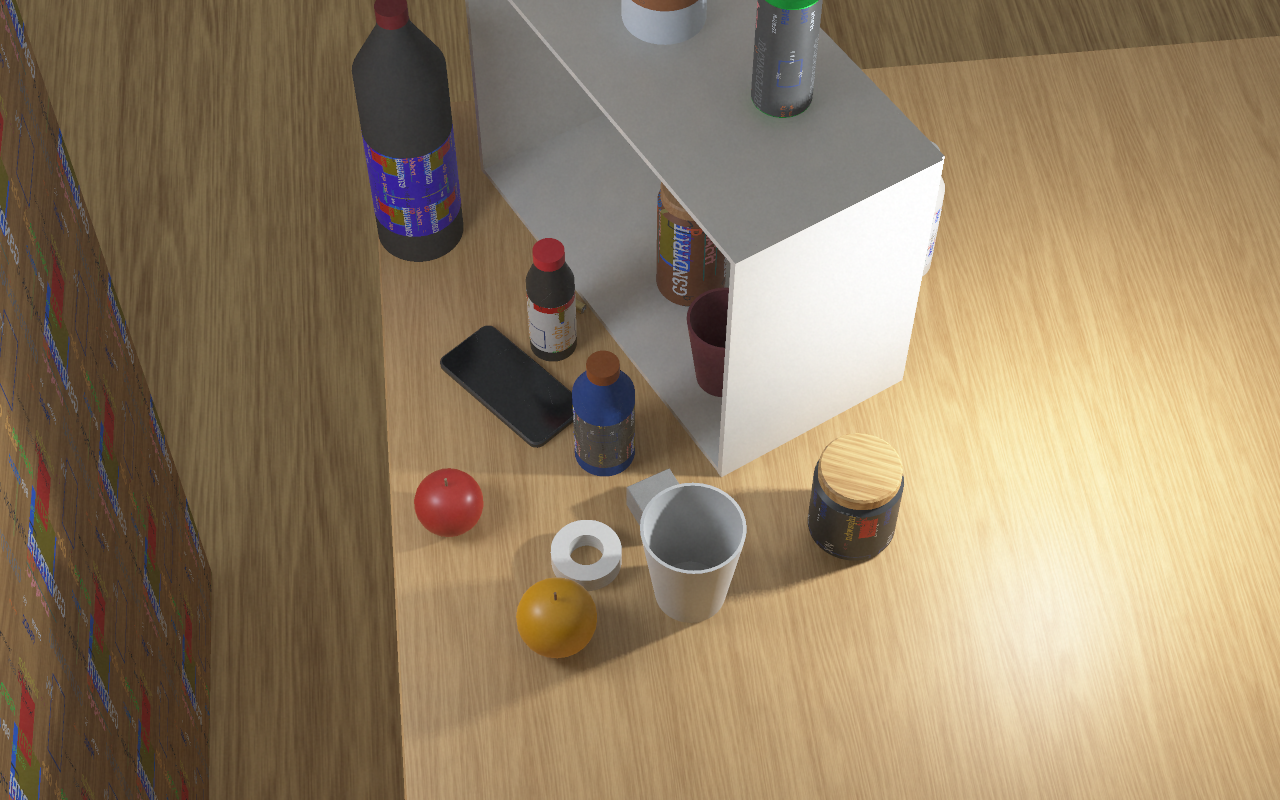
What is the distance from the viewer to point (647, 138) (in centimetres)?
169.1

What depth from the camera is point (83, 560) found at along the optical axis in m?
2.056

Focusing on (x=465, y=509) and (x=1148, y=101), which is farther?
(x=1148, y=101)

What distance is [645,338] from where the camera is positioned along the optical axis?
1956 millimetres

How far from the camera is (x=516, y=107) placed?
2.041 m

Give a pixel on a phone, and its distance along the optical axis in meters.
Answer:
(510, 385), 1.921 meters

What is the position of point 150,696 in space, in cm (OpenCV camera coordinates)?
(-57.8, 35.0, 234.9)

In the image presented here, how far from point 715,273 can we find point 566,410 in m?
0.200

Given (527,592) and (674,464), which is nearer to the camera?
(527,592)

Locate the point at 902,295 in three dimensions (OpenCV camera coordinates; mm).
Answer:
(239, -95, 1810)

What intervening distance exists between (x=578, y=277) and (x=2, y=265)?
0.552 metres

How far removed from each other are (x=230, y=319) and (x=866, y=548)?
1.637m

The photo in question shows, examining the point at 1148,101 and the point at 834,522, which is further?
the point at 1148,101

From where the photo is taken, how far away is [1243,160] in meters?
2.102

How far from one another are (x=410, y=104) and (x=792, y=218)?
1.343 feet

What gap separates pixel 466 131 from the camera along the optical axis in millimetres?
2124

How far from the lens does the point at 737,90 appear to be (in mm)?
1724

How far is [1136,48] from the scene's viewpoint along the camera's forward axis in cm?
219.8

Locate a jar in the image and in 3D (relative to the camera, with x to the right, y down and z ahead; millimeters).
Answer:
(855,496), at (189, 84, 1740)
